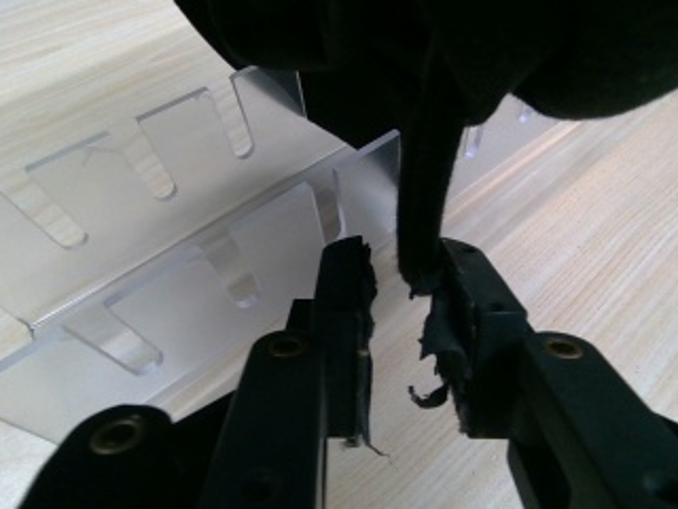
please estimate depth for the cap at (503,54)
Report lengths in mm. approximately 53 mm
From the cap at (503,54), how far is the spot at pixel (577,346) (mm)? approximately 45 mm
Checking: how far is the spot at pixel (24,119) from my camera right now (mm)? approximately 277 mm
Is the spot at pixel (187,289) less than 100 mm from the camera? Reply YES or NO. NO
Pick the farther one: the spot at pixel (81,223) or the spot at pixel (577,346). the spot at pixel (81,223)
